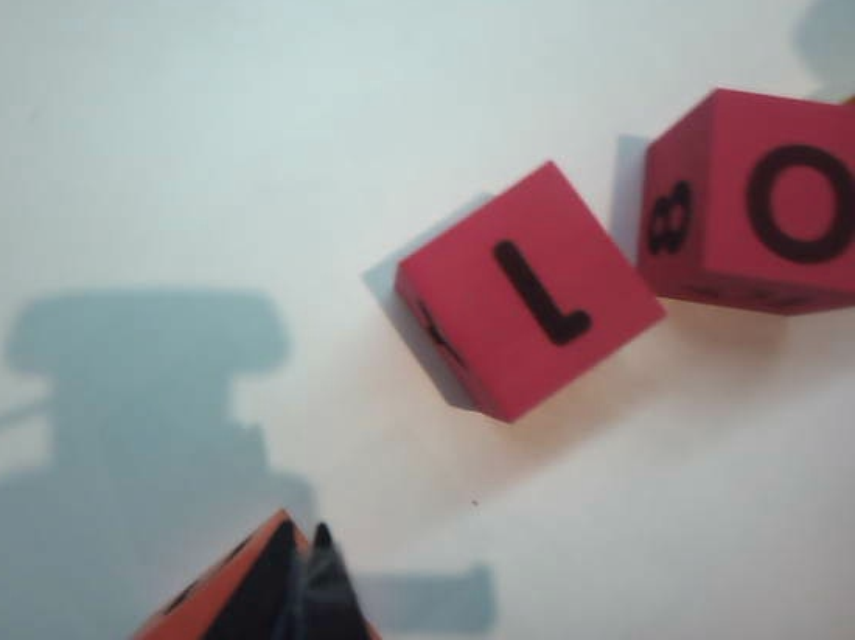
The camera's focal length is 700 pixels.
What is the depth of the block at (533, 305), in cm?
18.1
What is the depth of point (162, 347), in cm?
23.6
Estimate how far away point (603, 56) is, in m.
0.246
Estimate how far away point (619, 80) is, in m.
0.245
